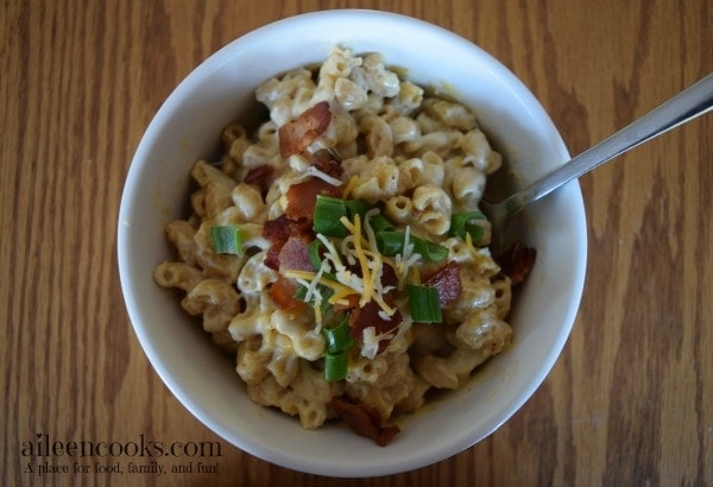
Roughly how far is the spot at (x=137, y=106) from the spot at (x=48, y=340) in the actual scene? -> Approximately 0.093m
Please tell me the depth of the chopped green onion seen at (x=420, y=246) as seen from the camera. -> Approximately 0.331m
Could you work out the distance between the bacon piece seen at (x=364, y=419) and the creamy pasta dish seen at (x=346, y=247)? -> Approximately 0.060m
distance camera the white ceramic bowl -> Approximately 0.359m
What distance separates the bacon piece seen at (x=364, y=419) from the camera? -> Approximately 0.340m
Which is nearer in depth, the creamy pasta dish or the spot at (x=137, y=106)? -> The creamy pasta dish
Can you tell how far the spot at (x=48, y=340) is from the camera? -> Approximately 0.379m
